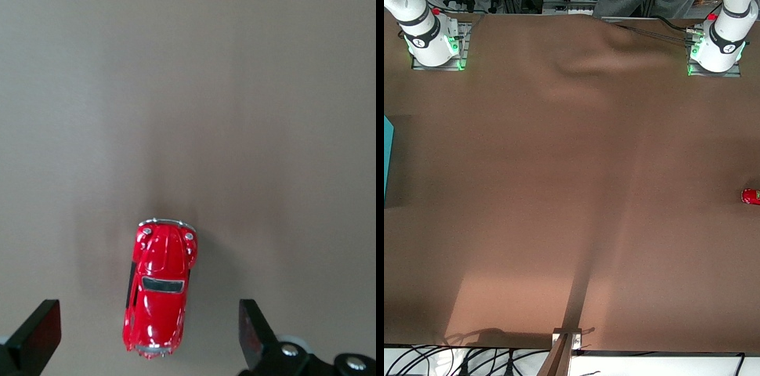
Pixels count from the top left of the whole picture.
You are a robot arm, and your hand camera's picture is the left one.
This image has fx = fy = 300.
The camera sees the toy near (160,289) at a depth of 19.8 cm.
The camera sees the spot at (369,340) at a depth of 27.4 cm.
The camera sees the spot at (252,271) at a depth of 25.1 cm.
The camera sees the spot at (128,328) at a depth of 21.2 cm.
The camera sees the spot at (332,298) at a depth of 26.4 cm.
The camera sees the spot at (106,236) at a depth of 22.9 cm.
